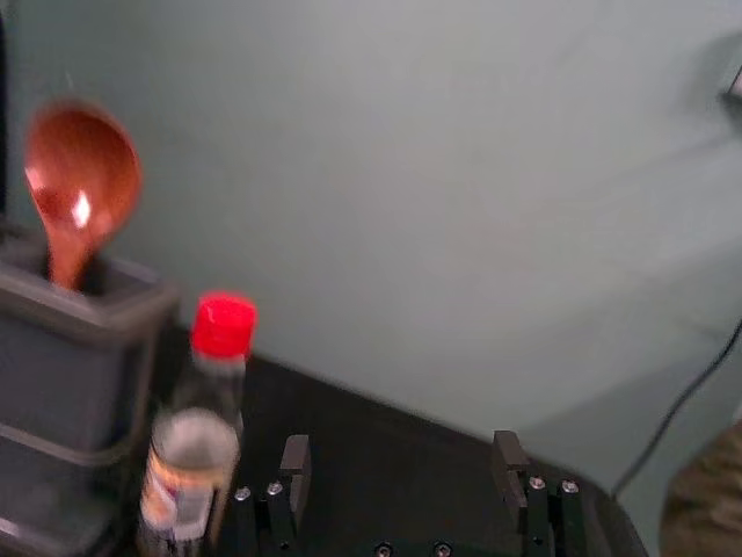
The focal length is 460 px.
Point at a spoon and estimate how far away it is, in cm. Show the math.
Position in the image: (84, 174)
Opposite edges: (35, 204), (140, 179)
Span in pixels = sqrt((140 - 35)^2 + (204 - 179)^2) = 108 px
True span ≈ 5.3 cm
Depth = focal length * true span / span in pixels = 460 * 5.3 / 108 = 22.6 cm
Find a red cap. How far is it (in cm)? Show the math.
Position in the image: (225, 316)
Opposite edges: (196, 319), (251, 331)
Span in pixels = sqrt((251 - 196)^2 + (331 - 319)^2) = 56 px
True span ≈ 2.7 cm
Depth = focal length * true span / span in pixels = 460 * 2.7 / 56 = 22.2 cm
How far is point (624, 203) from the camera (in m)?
0.683
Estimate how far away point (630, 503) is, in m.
0.842
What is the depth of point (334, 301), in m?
0.802
